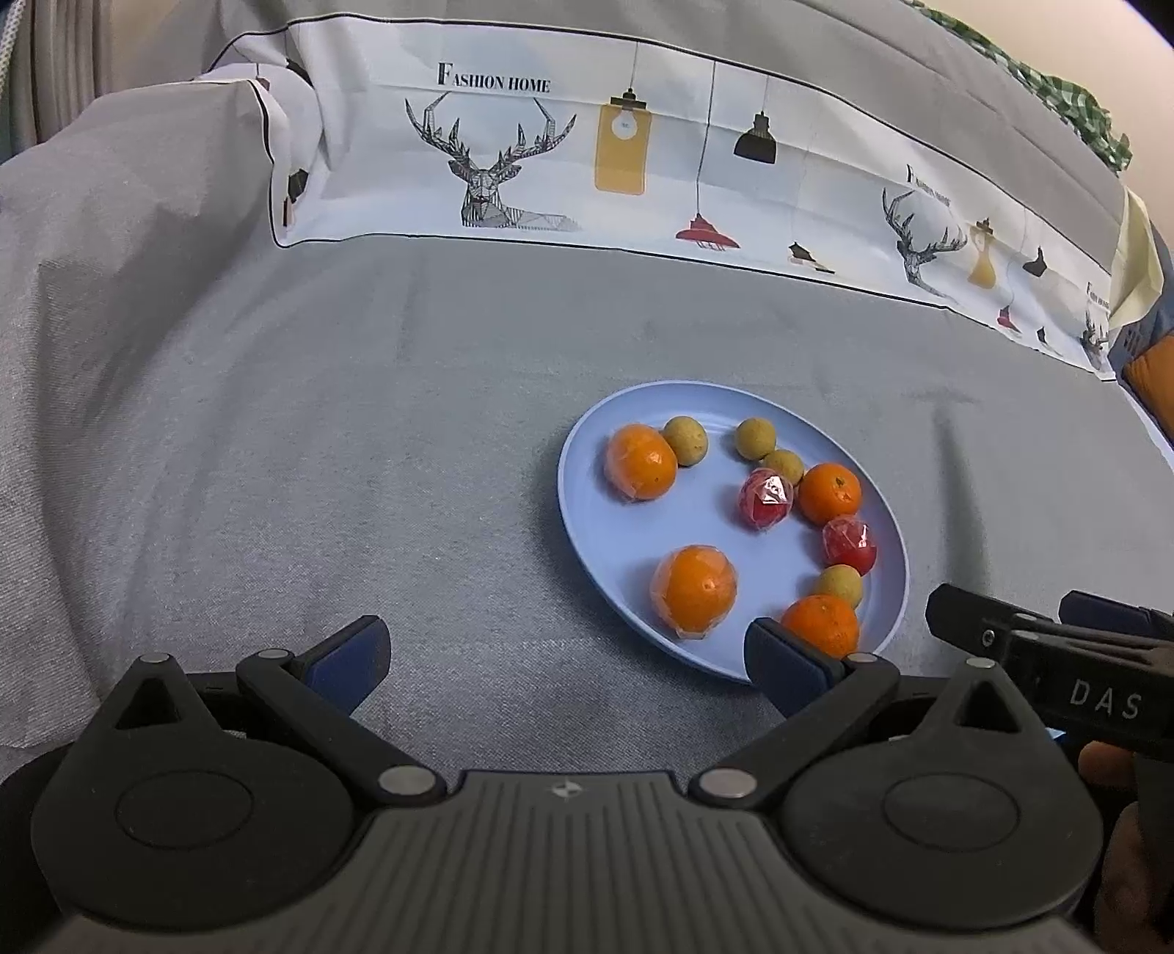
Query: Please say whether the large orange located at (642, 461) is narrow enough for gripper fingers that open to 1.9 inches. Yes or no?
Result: Yes.
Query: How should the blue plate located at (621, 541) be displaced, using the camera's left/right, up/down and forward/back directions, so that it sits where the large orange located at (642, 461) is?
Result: 0.4 inches to the right / 1.6 inches up / 0.2 inches forward.
